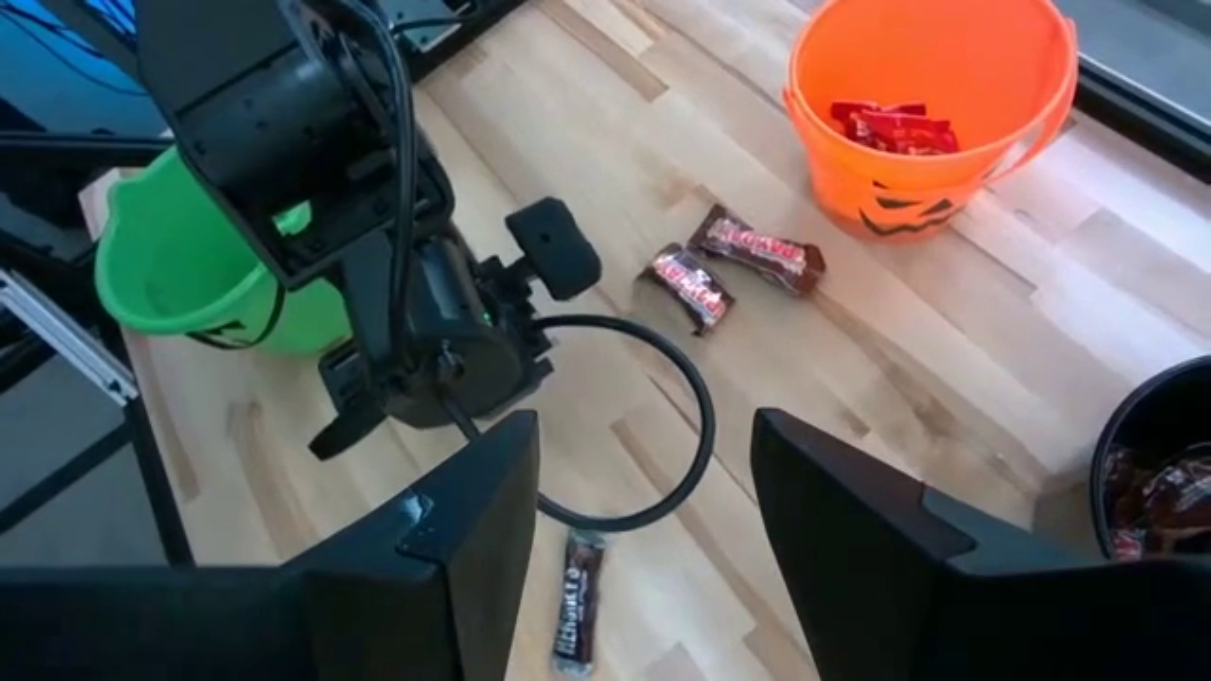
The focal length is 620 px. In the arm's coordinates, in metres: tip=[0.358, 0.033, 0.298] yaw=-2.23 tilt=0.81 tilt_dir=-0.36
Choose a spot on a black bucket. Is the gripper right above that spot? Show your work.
Black bucket: pixel (1158, 426)
Where the gripper would land: (769, 559)
Error right in the picture ~ 0.193 m
Error up in the picture ~ 0.052 m
Picture right, in the arm's axes = (cos(yaw), sin(yaw)) = (cos(-2.23), sin(-2.23)) = (-0.612, -0.790)
Picture up, in the arm's axes = (-sin(yaw), cos(yaw)) = (0.790, -0.612)
Move = error right * picture right + error up * picture up = 0.193 * (-0.612, -0.790) + 0.052 * (0.790, -0.612) = (-0.077, -0.184) m
Goal = tip + move = (0.358, 0.033) + (-0.077, -0.184) = (0.281, -0.151) m
Length of the move = sqrt((-0.077)**2 + (-0.184)**2) = 0.199 m
Lined up (within 0.02 m)? 0.199 >= 0.02, so no
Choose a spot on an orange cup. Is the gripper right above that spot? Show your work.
Orange cup: pixel (973, 57)
Where the gripper would land: (769, 559)
Error right in the picture ~ 0.164 m
Error up in the picture ~ 0.296 m
Picture right, in the arm's axes = (cos(yaw), sin(yaw)) = (cos(-2.23), sin(-2.23)) = (-0.612, -0.790)
Picture up, in the arm's axes = (-sin(yaw), cos(yaw)) = (0.790, -0.612)
Move = error right * picture right + error up * picture up = 0.164 * (-0.612, -0.790) + 0.296 * (0.790, -0.612) = (0.133, -0.311) m
Goal = tip + move = (0.358, 0.033) + (0.133, -0.311) = (0.491, -0.278) m
Length of the move = sqrt(0.133**2 + (-0.311)**2) = 0.338 m
Lined up (within 0.02 m)? 0.338 >= 0.02, so no
